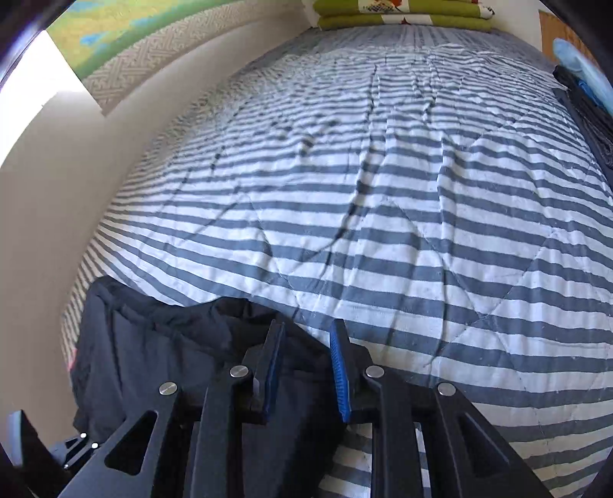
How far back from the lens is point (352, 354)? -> approx. 9.1 cm
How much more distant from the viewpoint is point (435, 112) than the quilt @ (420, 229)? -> approx. 4.9 cm
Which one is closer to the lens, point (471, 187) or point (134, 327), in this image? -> point (471, 187)
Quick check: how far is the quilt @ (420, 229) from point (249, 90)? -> approx. 53.0 cm
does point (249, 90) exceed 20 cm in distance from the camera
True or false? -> true
